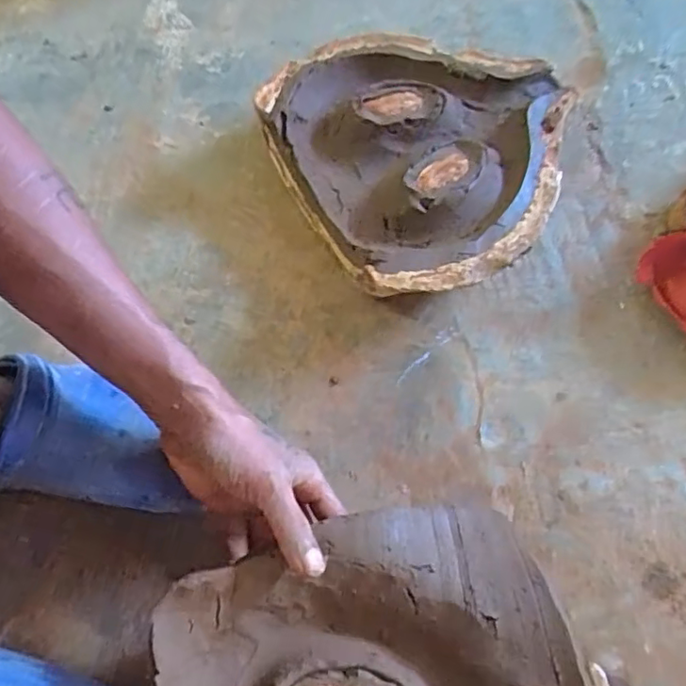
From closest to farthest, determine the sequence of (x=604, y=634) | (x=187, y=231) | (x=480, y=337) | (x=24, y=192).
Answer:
1. (x=24, y=192)
2. (x=604, y=634)
3. (x=480, y=337)
4. (x=187, y=231)

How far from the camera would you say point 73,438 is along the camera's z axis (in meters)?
0.42

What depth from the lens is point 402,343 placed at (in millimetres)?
505

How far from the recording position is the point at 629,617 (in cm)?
41.1

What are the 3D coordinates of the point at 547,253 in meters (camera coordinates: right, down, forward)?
(0.184, -0.081, 0.530)

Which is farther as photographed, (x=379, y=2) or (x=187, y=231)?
(x=379, y=2)

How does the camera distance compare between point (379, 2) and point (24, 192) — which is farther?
point (379, 2)

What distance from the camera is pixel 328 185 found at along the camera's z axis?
528 millimetres

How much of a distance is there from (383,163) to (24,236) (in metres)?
0.30

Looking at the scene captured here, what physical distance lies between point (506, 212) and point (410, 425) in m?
0.19

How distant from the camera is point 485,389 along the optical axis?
19.03 inches

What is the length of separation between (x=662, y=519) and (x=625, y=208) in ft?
0.90

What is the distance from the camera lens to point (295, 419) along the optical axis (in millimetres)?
482

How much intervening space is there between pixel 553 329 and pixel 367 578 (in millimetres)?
259

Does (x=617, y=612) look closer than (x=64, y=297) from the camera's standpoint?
No

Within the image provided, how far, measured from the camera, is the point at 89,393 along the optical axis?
44.2 cm

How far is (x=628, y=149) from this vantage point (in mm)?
561

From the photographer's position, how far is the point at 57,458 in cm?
41.2

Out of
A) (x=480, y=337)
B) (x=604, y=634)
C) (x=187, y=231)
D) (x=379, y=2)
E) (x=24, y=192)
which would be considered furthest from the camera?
(x=379, y=2)

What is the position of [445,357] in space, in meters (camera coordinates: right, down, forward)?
(0.086, 0.012, 0.497)

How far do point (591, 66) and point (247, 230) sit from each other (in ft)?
1.26

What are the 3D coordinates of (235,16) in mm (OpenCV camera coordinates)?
(-125, -378, 682)

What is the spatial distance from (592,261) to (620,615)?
0.931 ft
